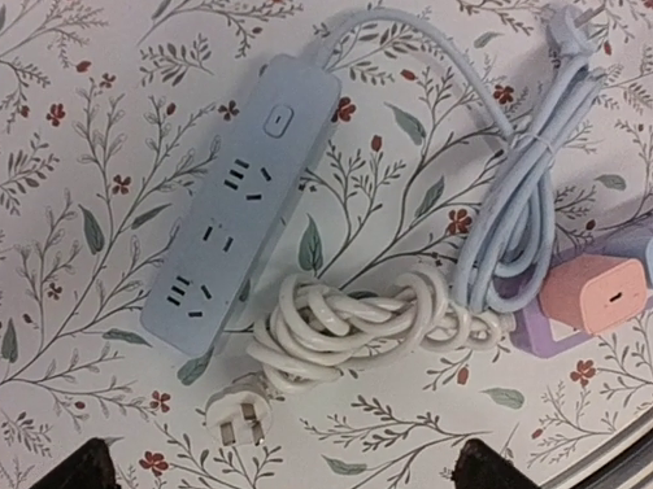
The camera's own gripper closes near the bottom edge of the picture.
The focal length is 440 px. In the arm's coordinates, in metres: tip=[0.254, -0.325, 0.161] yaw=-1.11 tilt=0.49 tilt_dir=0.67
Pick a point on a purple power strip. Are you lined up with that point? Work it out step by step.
Purple power strip: pixel (534, 332)
Going straight down, the gripper lands at: (310, 363)
Error right in the picture ≈ 0.121 m
Error up in the picture ≈ 0.009 m
Picture right, in the arm's axes = (cos(yaw), sin(yaw)) = (cos(-1.11), sin(-1.11)) = (0.445, -0.896)
Picture up, in the arm's axes = (-sin(yaw), cos(yaw)) = (0.896, 0.445)
Move = error right × picture right + error up × picture up = 0.121 × (0.445, -0.896) + 0.009 × (0.896, 0.445) = (0.062, -0.104) m
Target = tip + move = (0.254, -0.325) + (0.062, -0.104) = (0.316, -0.429) m
Length of the move = √(0.062² + (-0.104)²) = 0.121 m
Lined up (within 0.02 m)? 0.121 ≥ 0.02, so no
